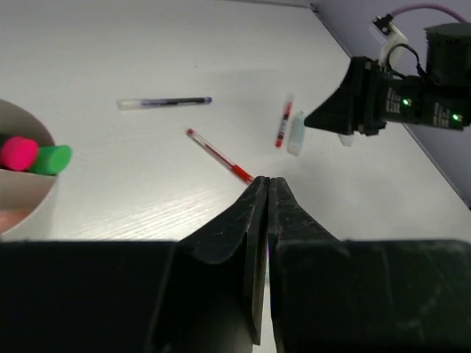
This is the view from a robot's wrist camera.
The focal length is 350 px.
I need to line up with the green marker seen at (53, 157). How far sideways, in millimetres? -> Left 177 mm
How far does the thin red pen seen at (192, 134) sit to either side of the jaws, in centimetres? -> Left 12.3 cm
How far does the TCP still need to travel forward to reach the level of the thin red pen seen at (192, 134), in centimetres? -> 24.5 cm
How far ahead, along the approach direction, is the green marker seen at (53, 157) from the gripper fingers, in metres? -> 0.085 m
